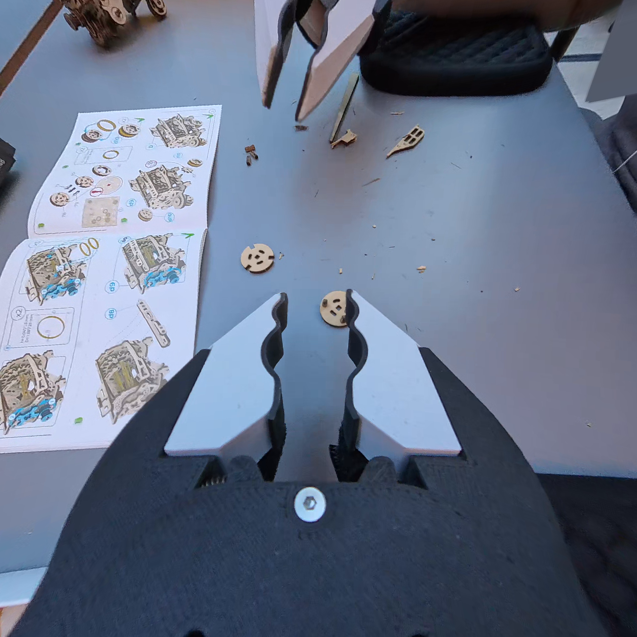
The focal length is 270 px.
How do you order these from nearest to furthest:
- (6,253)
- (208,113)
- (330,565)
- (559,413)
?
(330,565)
(559,413)
(6,253)
(208,113)

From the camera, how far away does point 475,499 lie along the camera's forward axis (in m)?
0.05

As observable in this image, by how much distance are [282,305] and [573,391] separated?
0.595ft

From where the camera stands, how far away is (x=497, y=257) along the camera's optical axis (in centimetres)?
19.6

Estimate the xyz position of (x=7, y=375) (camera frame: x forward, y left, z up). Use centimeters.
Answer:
(17.3, 20.1, -3.7)

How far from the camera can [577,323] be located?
17.6 centimetres

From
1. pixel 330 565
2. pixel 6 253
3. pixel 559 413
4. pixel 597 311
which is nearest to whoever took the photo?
pixel 330 565

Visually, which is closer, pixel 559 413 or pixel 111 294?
pixel 559 413

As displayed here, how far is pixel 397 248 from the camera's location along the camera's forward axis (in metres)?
0.20

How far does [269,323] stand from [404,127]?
0.819ft

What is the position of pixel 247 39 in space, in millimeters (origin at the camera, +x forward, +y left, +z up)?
(308, 81, 321)

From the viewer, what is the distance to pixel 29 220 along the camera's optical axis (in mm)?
213

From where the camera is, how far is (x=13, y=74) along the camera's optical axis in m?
0.30

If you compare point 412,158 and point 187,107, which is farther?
point 187,107

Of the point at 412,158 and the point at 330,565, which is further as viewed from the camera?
the point at 412,158

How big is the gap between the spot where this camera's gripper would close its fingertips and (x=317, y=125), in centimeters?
19.6

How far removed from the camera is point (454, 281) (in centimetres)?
19.0

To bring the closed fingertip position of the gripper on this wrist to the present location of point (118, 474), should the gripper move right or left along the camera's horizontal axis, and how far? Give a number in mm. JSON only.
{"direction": "left", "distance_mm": 43}

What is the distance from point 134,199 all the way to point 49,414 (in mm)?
165

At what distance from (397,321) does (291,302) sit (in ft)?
0.24

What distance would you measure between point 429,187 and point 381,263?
0.09 m

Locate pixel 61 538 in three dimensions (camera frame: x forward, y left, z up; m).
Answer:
(0.050, 0.048, -0.041)

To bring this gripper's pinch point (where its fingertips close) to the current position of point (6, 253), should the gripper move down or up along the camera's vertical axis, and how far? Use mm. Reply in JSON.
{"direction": "up", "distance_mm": 36}

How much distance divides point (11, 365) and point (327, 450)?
0.21m

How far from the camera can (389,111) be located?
0.26 m

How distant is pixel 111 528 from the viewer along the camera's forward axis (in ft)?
0.17

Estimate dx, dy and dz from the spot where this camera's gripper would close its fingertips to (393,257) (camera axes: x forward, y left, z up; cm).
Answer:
(4.6, -5.7, 3.1)
